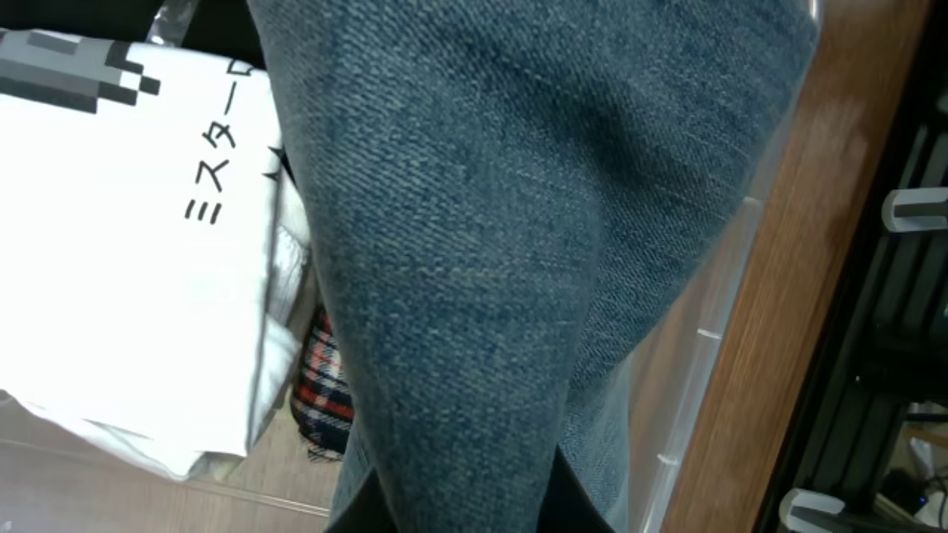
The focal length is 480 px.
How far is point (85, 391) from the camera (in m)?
0.20
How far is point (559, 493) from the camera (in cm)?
6.3
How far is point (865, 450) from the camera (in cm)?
31.4
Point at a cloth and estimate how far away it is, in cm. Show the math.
Pixel: (142, 142)
Opposite edges: (154, 48), (154, 471)
Apparent size = 471 - 48 = 423 px
Actual size ≈ 17.8 cm
Depth = focal length * actual size / apparent size = 480 * 17.8 / 423 = 20.2 cm
